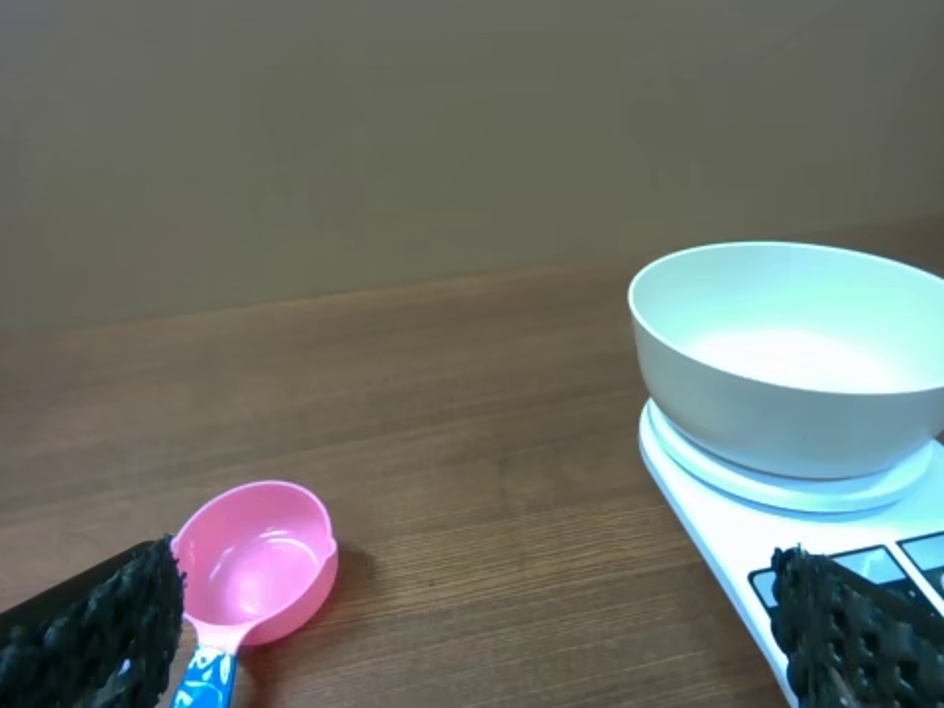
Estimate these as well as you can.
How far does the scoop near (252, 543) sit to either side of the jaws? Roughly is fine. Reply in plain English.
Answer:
The left/right displacement of the scoop near (252, 543) relative to the tool tip is 12 cm left.
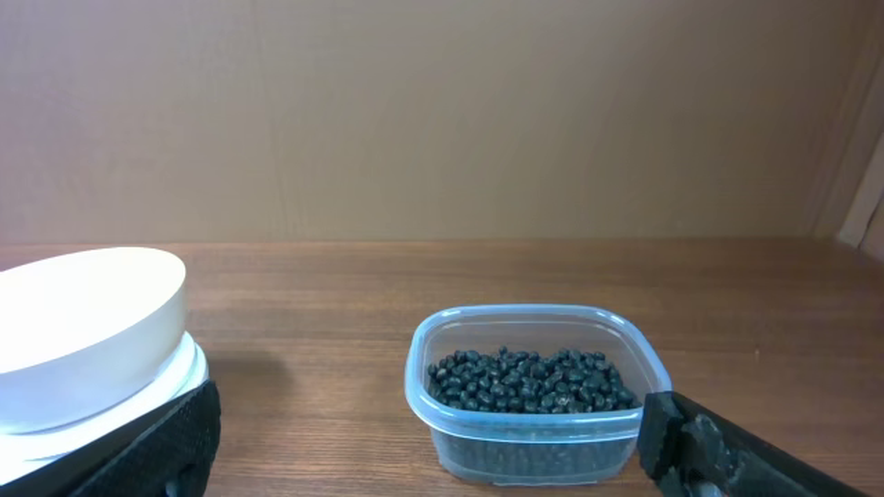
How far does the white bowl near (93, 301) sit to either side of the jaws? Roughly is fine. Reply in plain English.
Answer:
The left/right displacement of the white bowl near (93, 301) relative to the tool tip is 30 cm left.
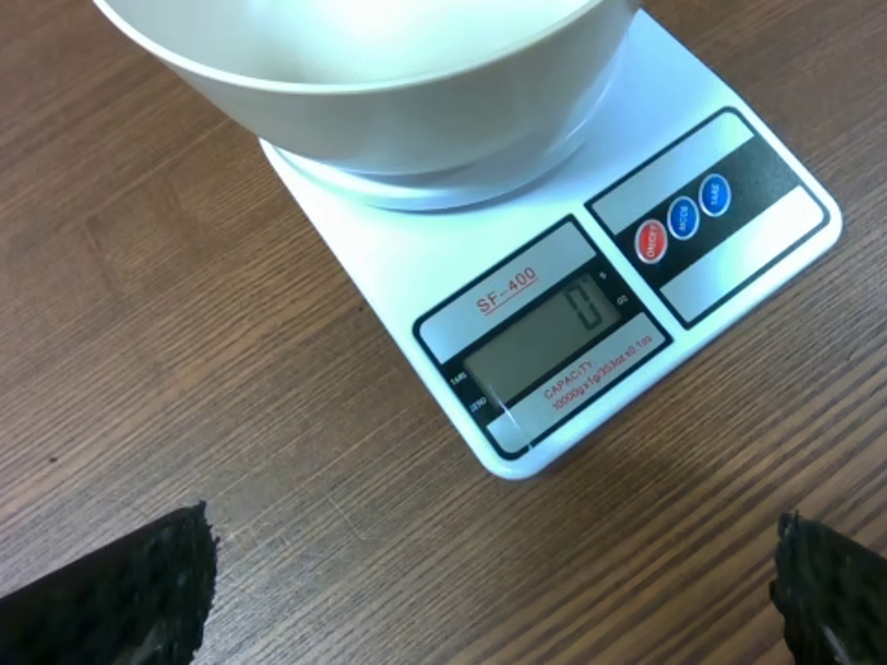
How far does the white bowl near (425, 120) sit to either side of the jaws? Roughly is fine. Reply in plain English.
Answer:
The left/right displacement of the white bowl near (425, 120) relative to the tool tip is 2 cm left.
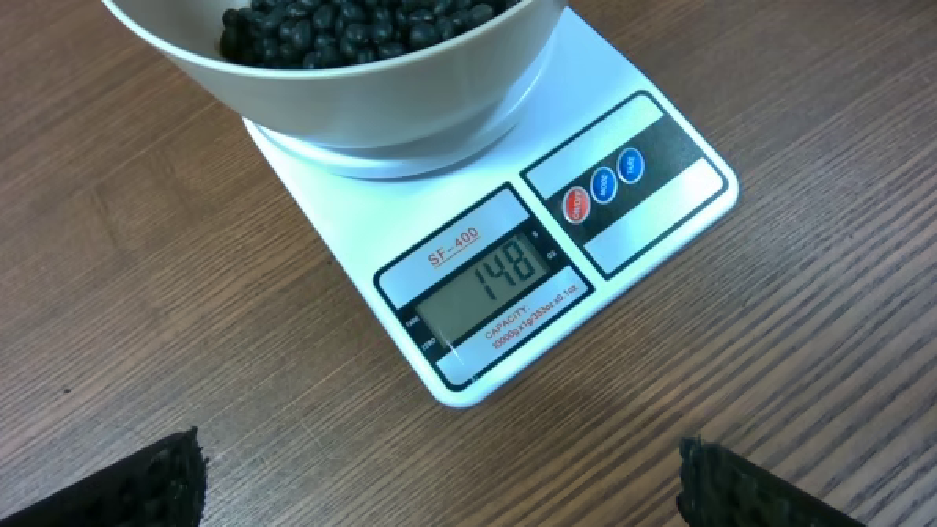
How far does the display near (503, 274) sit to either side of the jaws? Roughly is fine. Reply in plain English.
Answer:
The left/right displacement of the display near (503, 274) relative to the tool tip is 2 cm right.
